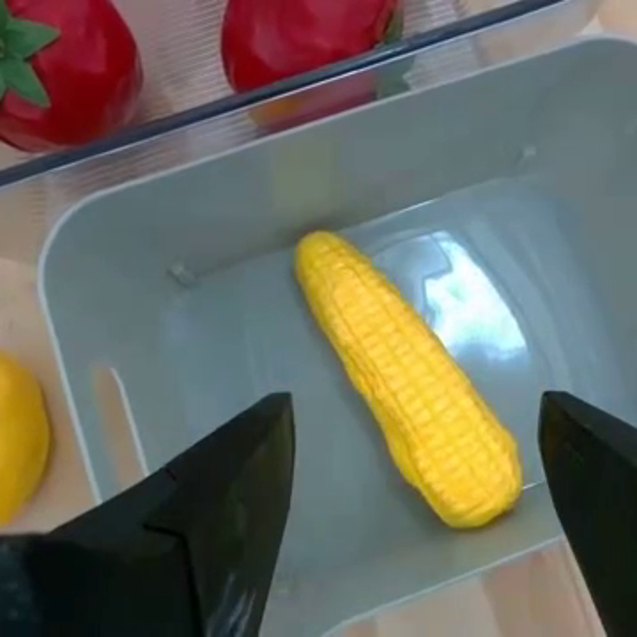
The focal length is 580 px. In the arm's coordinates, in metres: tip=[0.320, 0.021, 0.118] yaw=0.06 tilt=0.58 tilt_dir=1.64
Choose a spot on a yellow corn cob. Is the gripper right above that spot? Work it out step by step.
Yellow corn cob: pixel (453, 452)
Spot straight below the gripper: (395, 436)
Gap right in the picture ≈ 0.020 m
Gap up in the picture ≈ -0.005 m
Picture right, in the arm's axes = (cos(yaw), sin(yaw)) = (cos(0.06), sin(0.06)) = (0.998, 0.060)
Picture up, in the arm's axes = (-sin(yaw), cos(yaw)) = (-0.060, 0.998)
Move = gap right · picture right + gap up · picture up = 0.020 · (0.998, 0.060) + (-0.005) · (-0.060, 0.998) = (0.020, -0.004) m
New position = tip + move = (0.320, 0.021) + (0.020, -0.004) = (0.340, 0.017) m
Length of the move = √(0.020² + (-0.004)²) = 0.02040 m
Lined up (within 0.02 m)? 0.02040 ≥ 0.02, so no
